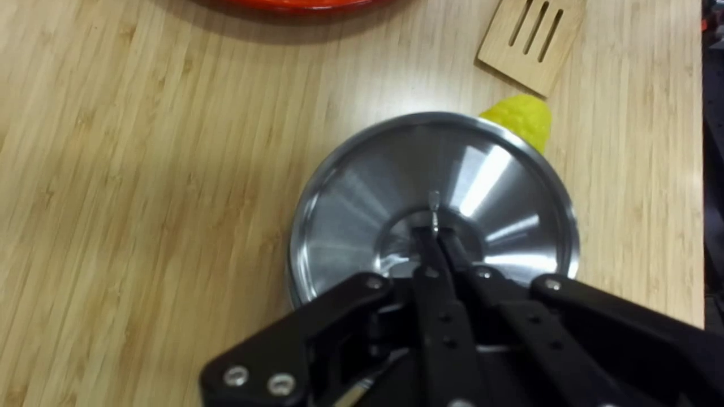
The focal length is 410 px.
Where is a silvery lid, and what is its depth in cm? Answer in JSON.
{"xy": [362, 209], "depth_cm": 17.3}
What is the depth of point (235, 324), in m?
0.234
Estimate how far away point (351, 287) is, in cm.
11.7
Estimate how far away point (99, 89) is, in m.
0.242
